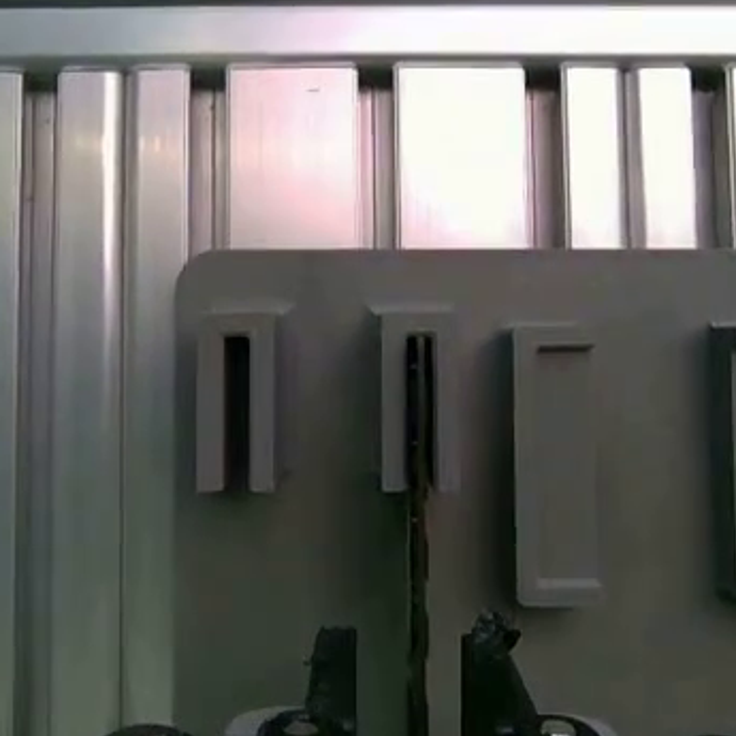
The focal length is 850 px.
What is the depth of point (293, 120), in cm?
19.7
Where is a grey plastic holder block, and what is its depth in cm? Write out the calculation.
Location: (551, 368)
Edge pixels: (548, 326), (559, 607)
Size in the image = sqrt((559 - 548)^2 + (607 - 326)^2) = 281 px
Real size: about 5.8 cm
Depth = focal length * real size / size in the image = 850 * 5.8 / 281 = 17.5 cm
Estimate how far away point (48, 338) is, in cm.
19.4
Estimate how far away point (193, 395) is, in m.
0.19
